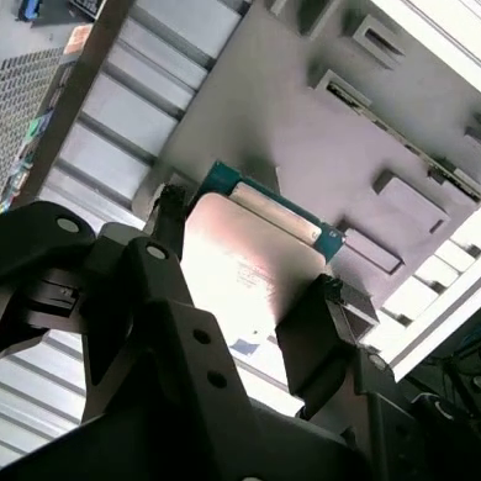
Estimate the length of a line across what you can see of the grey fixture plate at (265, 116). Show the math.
Actual span: about 21.5 cm
Edges: (207, 79), (453, 230)
Span in the image = sqrt((453 - 207)^2 + (230 - 79)^2) = 289 px
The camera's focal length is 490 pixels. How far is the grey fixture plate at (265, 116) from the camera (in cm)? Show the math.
Depth = focal length * actual span / span in the image = 490 * 21.5 / 289 = 36.5 cm
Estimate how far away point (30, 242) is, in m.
0.10
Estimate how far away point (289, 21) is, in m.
0.31
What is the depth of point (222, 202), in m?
0.13
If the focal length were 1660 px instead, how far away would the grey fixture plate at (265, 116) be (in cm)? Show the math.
Depth = focal length * actual span / span in the image = 1660 * 21.5 / 289 = 123.5 cm
